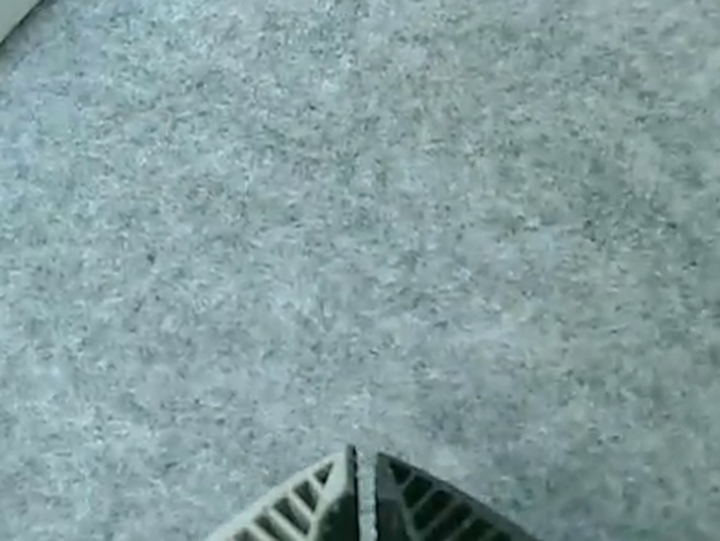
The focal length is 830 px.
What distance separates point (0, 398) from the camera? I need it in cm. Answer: 18 centimeters
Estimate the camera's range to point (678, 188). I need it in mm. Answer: 171 millimeters
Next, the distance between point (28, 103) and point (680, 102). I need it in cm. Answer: 16 centimeters
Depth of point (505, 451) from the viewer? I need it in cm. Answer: 15 centimeters
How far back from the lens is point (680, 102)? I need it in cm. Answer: 18 centimeters
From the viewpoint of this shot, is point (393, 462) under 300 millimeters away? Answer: Yes
